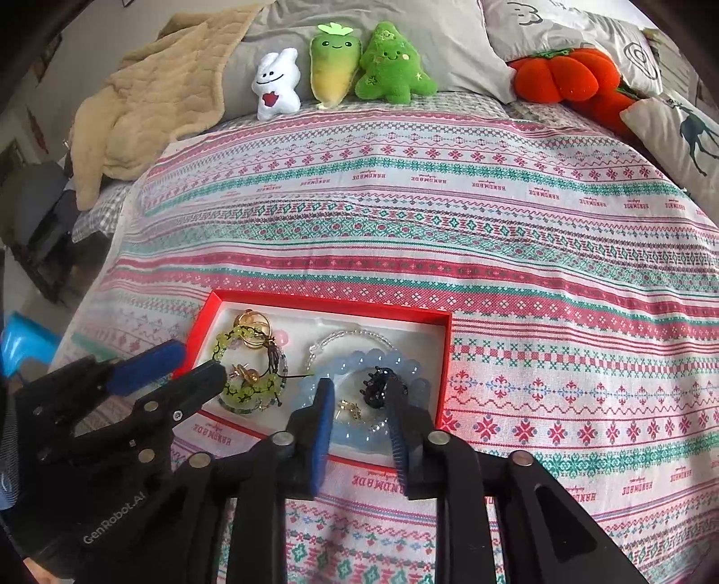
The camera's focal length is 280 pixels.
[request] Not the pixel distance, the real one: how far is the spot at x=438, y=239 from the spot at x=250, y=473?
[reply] 22.7 cm
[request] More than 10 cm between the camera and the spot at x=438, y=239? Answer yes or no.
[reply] yes
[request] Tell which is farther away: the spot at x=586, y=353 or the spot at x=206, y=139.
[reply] the spot at x=206, y=139
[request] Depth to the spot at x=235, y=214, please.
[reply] 30.3 cm
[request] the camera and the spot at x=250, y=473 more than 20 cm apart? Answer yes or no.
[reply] no
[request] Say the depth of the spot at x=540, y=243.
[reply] 22.5 cm
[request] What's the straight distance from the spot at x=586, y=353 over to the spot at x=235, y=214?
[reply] 39.3 cm
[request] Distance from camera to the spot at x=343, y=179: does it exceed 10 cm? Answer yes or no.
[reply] yes
